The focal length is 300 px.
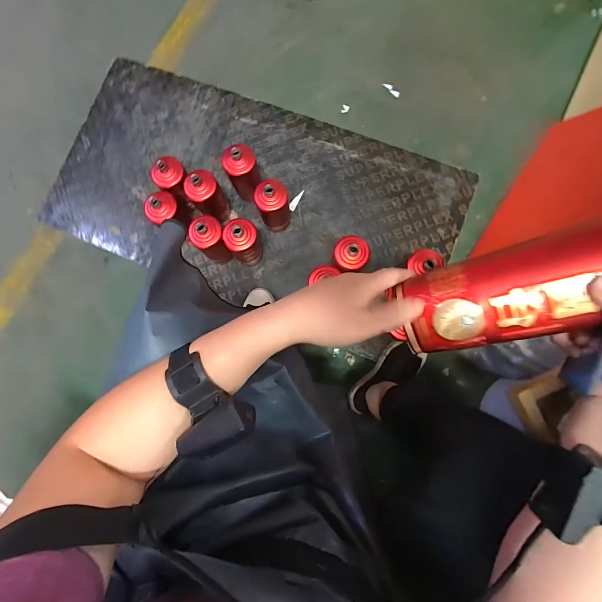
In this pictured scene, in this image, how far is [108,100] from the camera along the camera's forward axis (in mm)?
926

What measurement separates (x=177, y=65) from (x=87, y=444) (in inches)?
51.30

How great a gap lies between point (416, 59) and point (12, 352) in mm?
1677

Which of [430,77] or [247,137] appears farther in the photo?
[430,77]

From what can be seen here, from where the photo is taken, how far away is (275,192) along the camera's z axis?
0.72 meters

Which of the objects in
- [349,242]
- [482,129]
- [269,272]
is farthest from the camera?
[482,129]

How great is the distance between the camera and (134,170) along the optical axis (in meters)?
0.90

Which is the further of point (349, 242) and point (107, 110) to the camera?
point (107, 110)

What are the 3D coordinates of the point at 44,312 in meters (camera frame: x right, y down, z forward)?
(-0.914, 0.041, 1.021)

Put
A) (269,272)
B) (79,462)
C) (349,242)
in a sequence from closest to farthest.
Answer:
(79,462), (349,242), (269,272)

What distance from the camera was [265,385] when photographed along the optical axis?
0.42m

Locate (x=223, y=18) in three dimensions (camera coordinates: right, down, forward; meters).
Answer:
(-0.289, -1.036, 1.103)

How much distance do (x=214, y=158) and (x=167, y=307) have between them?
730mm

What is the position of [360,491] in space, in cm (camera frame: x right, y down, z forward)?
(8.4, 27.5, 44.1)

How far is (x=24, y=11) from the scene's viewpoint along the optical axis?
42.60 inches

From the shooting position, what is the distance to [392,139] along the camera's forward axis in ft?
3.49

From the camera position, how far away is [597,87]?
3.158ft

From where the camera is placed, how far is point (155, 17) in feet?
3.88

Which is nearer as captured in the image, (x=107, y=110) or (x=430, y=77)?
(x=107, y=110)

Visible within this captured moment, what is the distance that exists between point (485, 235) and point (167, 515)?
109.1 cm

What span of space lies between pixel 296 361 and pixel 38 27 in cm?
163.4

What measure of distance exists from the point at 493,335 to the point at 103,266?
1.13 meters

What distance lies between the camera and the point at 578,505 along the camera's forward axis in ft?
0.76
